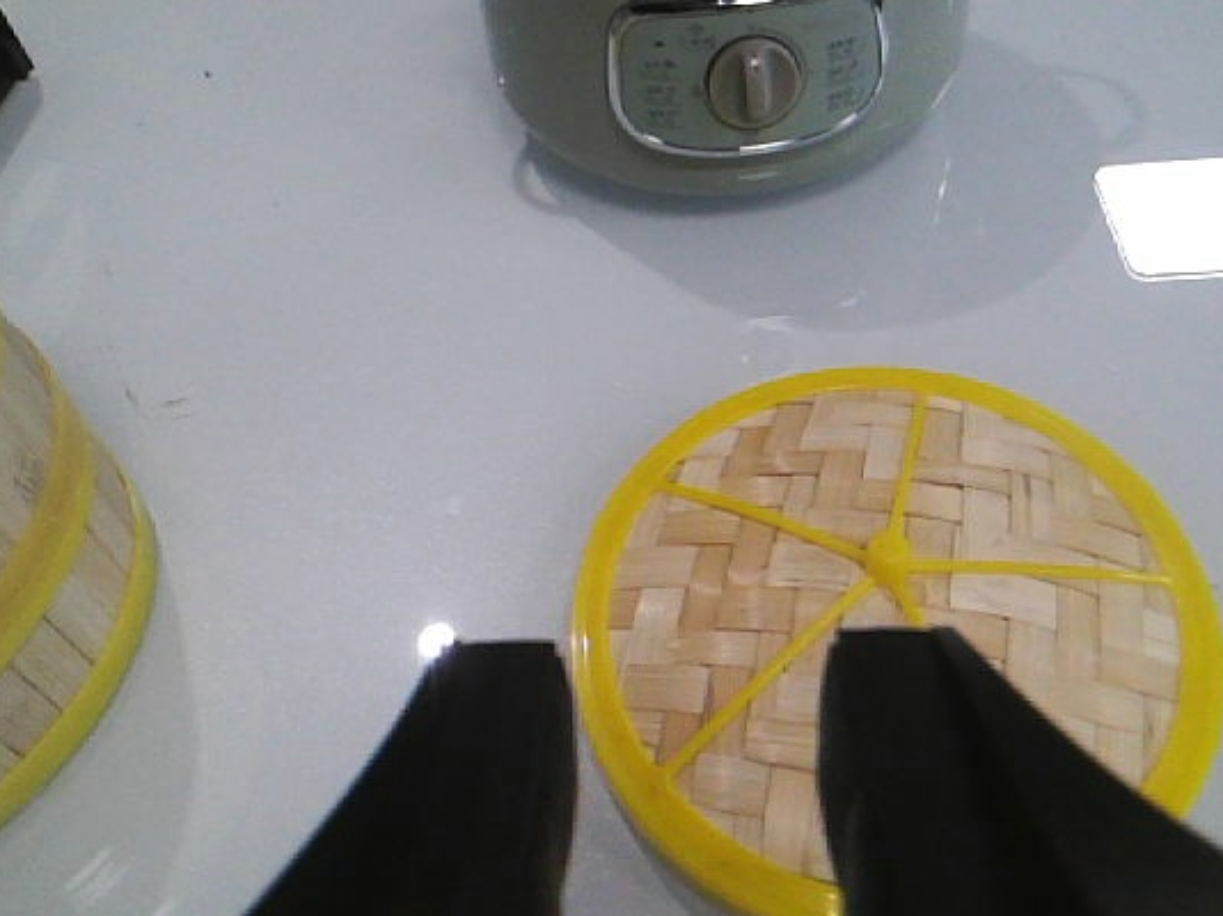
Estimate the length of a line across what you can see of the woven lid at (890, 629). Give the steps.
Real size: about 21.7 cm
Edge pixels: (597, 745), (1170, 520)
Size in pixels = sqrt((1170 - 597)^2 + (745 - 520)^2) = 616 px
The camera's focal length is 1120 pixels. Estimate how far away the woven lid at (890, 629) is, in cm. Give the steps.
Distance from the camera = focal length * real size / size in pixels = 1120 * 21.7 / 616 = 39.5 cm
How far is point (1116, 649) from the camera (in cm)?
36.7
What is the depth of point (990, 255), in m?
0.531
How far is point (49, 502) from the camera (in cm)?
38.2
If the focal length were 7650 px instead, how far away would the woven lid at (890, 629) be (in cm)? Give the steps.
Distance from the camera = focal length * real size / size in pixels = 7650 * 21.7 / 616 = 269.5 cm
